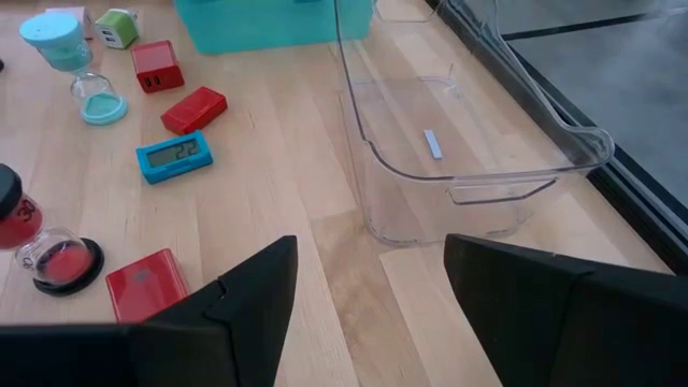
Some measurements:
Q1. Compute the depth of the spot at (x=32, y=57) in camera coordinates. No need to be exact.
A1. about 43 centimetres

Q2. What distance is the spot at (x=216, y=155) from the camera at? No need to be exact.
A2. about 35 centimetres

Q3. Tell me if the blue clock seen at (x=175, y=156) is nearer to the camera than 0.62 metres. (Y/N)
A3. Y

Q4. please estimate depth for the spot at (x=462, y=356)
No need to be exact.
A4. about 25 centimetres

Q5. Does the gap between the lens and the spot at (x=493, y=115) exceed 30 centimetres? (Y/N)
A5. Y

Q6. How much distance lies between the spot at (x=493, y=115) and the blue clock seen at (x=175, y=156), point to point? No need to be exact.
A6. about 35 centimetres

